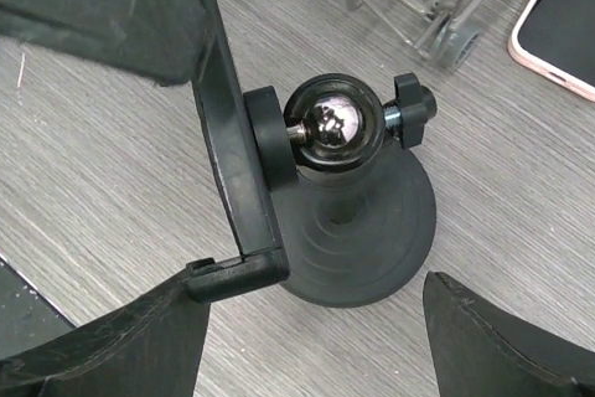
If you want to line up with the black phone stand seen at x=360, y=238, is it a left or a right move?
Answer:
Right
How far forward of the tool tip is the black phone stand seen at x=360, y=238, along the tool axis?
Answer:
Roughly 9.3 cm
